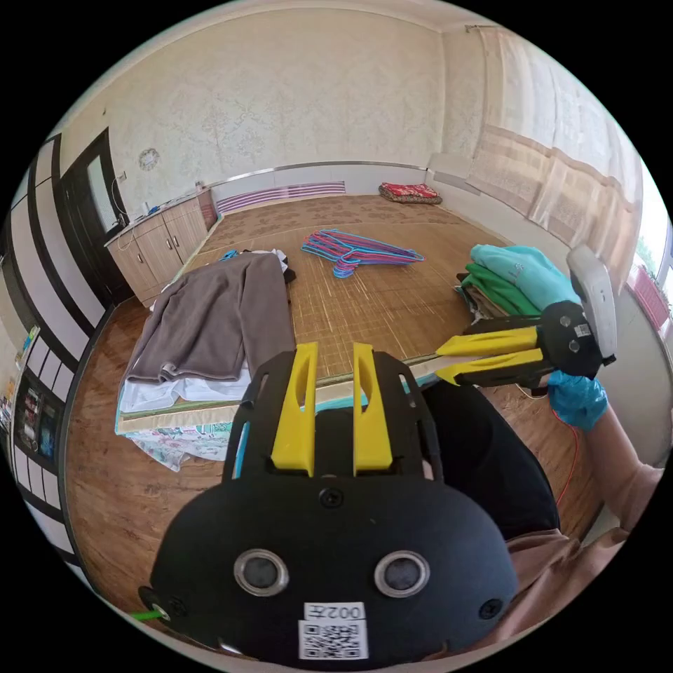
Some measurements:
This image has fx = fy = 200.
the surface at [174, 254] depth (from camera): 1.49 m
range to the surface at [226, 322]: 0.60 m
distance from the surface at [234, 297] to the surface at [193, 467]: 1.02 m
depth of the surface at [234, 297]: 0.66 m
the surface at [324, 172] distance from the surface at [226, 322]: 2.14 m
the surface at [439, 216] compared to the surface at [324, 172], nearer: The surface at [439, 216]
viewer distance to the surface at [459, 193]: 1.55 m
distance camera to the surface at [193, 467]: 0.81 m
